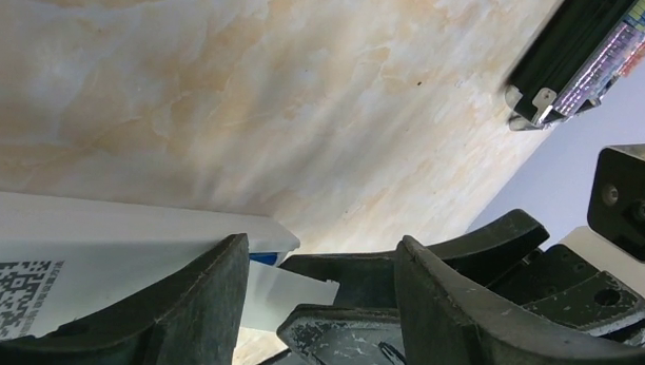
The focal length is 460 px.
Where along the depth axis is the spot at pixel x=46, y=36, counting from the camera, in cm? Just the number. 8
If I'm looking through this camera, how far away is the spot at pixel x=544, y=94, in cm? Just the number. 31
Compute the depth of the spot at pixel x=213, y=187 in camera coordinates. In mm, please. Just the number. 155
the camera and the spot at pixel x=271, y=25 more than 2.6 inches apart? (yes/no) yes
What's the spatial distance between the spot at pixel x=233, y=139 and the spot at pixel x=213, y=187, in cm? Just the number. 2
